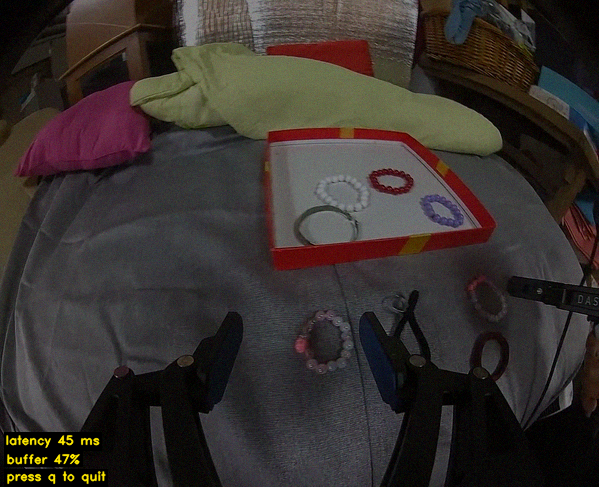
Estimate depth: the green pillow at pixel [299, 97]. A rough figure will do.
around 34cm
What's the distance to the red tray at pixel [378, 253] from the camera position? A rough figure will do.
around 20cm
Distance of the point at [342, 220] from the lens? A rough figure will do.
around 24cm
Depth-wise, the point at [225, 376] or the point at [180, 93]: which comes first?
the point at [225, 376]
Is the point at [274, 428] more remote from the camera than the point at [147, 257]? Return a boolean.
false
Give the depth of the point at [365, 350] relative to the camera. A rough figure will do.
around 10cm
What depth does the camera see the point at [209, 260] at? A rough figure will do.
around 21cm
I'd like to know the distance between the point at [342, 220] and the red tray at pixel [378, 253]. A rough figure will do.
around 6cm
